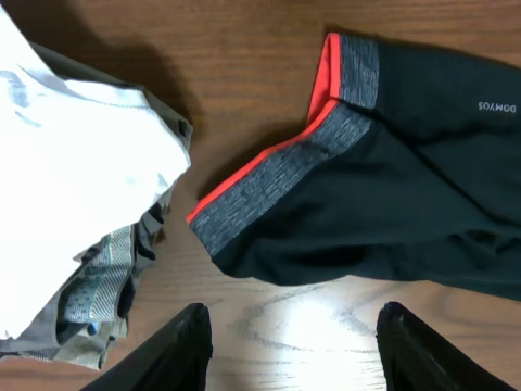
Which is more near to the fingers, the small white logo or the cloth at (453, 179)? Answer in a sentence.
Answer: That's the cloth.
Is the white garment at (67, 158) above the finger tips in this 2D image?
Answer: Yes.
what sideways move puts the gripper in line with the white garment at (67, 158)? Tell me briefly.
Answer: 15.6 centimeters left to line up with the white garment.
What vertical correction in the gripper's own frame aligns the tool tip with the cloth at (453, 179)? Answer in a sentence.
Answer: The TCP, moving up or down in the gripper's own frame to center on the cloth at (453, 179), needs to go 6.1 centimeters down.
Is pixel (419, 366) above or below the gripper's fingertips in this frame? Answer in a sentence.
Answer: In the frame, pixel (419, 366) is below the gripper's fingertips.
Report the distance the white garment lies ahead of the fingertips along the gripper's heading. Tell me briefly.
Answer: Roughly 15.6 centimeters ahead of the tips.
